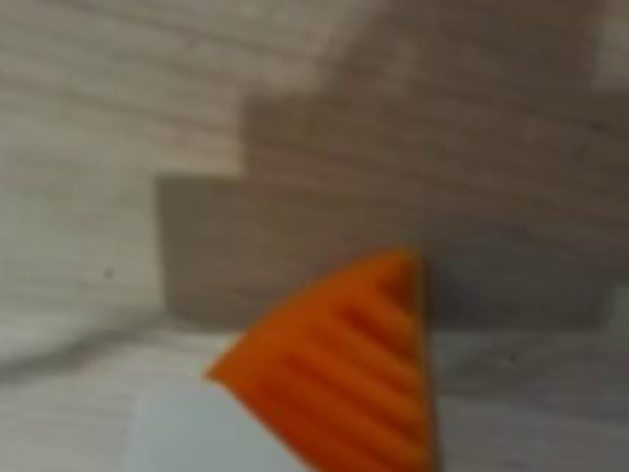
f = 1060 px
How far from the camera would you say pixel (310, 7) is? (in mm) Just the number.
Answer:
161
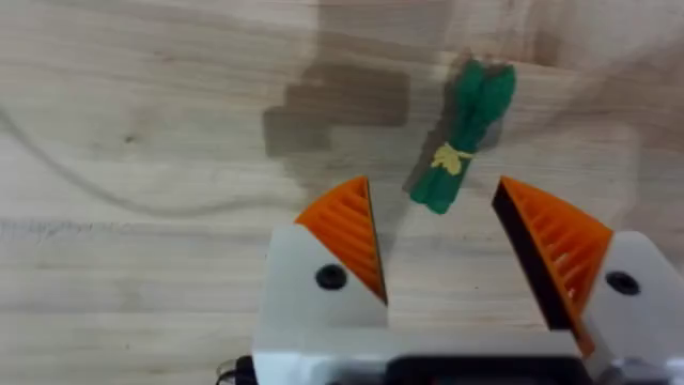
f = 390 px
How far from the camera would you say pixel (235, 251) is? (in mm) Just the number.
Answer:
293
